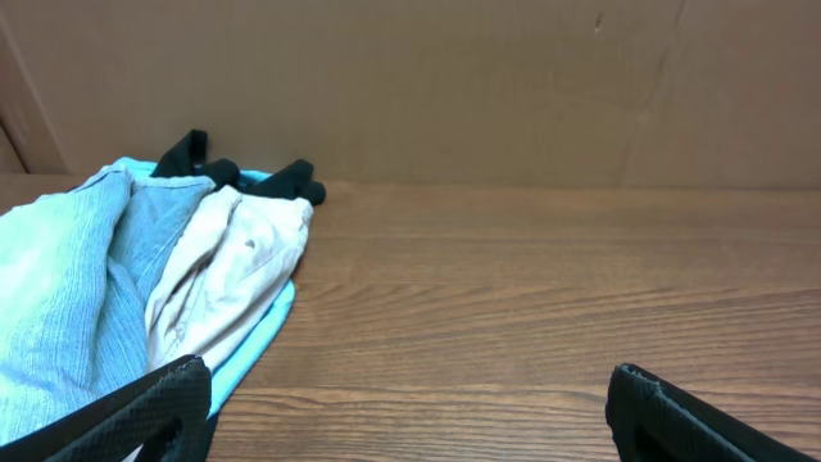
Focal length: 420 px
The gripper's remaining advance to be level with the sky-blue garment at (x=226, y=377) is 143 mm.
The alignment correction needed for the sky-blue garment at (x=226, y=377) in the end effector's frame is 129 mm to the left and 146 mm down.
